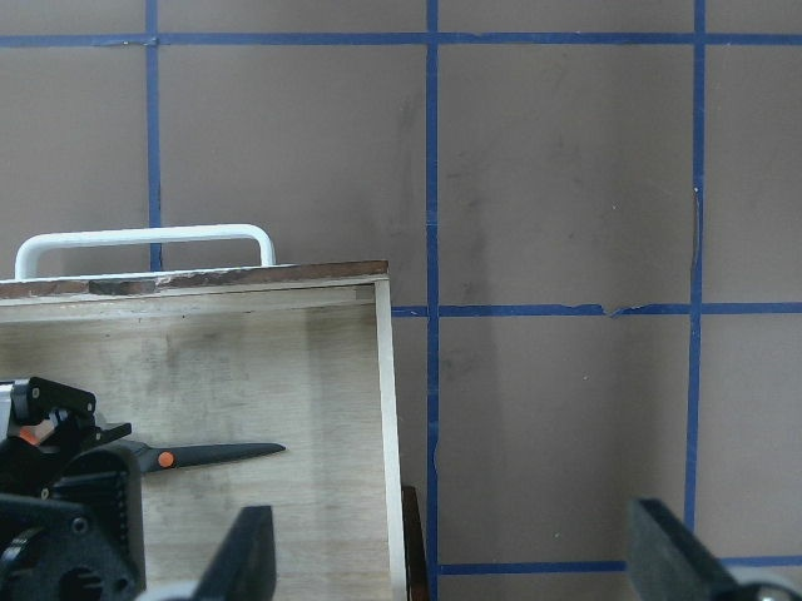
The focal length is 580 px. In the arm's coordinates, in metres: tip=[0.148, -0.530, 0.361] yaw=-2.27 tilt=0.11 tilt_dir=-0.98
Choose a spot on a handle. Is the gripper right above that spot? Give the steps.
Handle: pixel (31, 249)
Where the gripper would land: (409, 367)
Gap right in the image ≈ -0.244 m
Gap up in the image ≈ 0.097 m
Image right, in the arm's axes = (cos(yaw), sin(yaw)) = (cos(-2.27), sin(-2.27)) = (-0.644, -0.765)
Image up, in the arm's axes = (-sin(yaw), cos(yaw)) = (0.765, -0.644)
Move = gap right × image right + gap up × image up = -0.244 × (-0.644, -0.765) + 0.097 × (0.765, -0.644) = (0.231, 0.124) m
Target = tip + move = (0.148, -0.530) + (0.231, 0.124) = (0.379, -0.406) m
Distance to move = √(0.231² + 0.124²) = 0.262 m
Lined up (within 0.02 m)? 0.262 ≥ 0.02, so no
